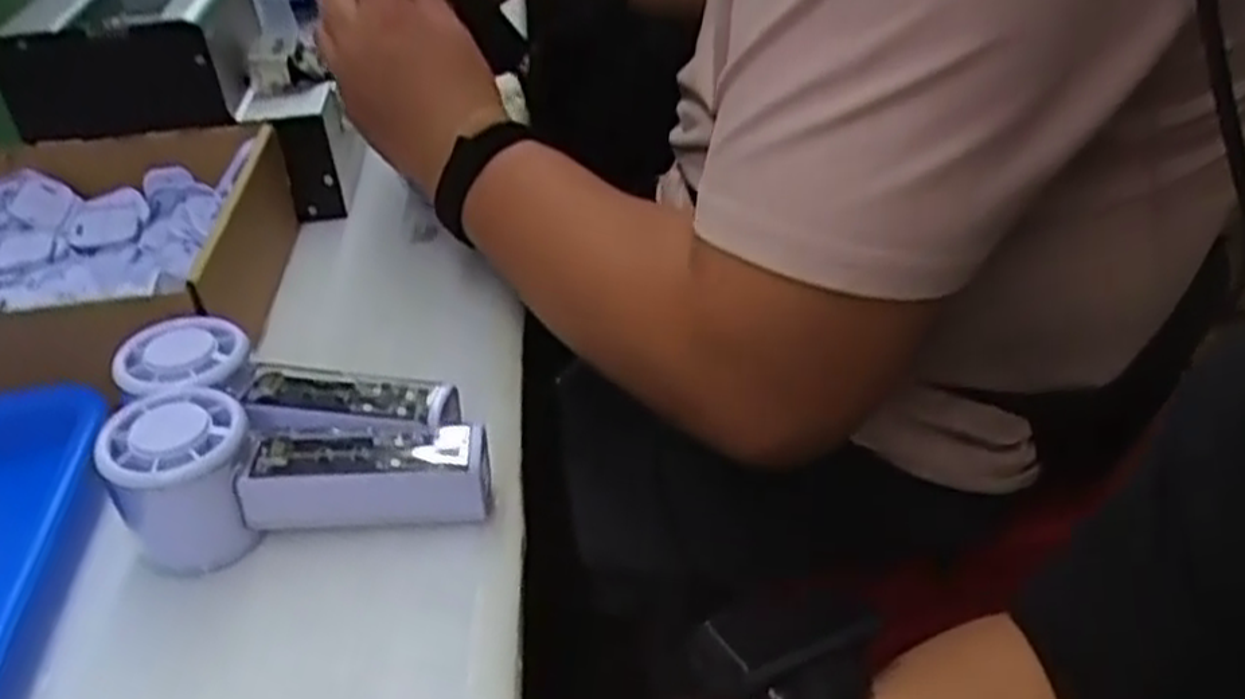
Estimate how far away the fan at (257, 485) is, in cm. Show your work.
Edges: (111, 496), (483, 426)
True size ≈ 16.0 cm
Size in pixels = √((483 - 111)² + (496 - 426)²) = 379 px
Focal length ≈ 1010 px
Depth = focal length × true size / size in pixels = 1010 × 16.0 / 379 = 42.6 cm
